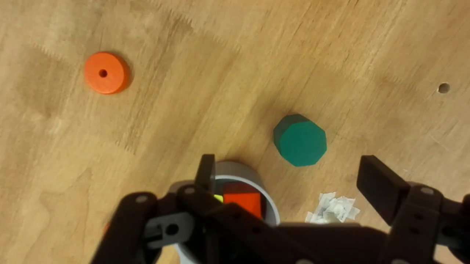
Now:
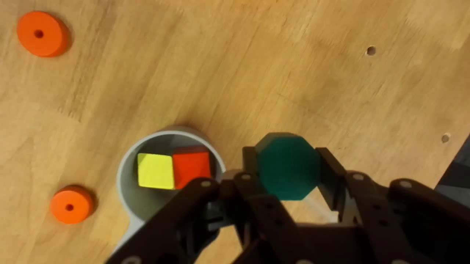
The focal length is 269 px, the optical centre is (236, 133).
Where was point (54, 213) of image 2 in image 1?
hidden
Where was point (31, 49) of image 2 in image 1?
[95, 87]
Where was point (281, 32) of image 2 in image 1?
[341, 69]
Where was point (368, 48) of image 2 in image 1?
[440, 85]
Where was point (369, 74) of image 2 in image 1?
[439, 113]
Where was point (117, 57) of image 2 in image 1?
[173, 93]
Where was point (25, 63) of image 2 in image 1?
[89, 99]
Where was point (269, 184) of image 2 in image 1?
moved
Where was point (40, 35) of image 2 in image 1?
[104, 74]
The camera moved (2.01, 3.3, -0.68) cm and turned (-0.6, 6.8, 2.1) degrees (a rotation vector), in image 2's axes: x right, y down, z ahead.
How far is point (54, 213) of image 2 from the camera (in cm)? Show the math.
Same point in image 1: hidden, so can't triangulate
Estimated depth ≈ 25.8 cm
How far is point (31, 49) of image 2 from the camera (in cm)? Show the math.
Same point in image 1: (95, 87)
Lens distortion: small
Without the rotation = (95, 87) rotated by (0.6, -6.8, -2.1) degrees = (49, 87)
Parallax in y = 87 - 49 = 38 px
Pixels from centre = 87 - 133 = -46 px
Depth = (focal length × move down - pixels from centre × move ahead) / parallax = (269 × 3.3 - (-46) × (-0.68)) / 38 = (887.7 - 31.28) / 38 = 856.42 / 38 = 22.5 cm
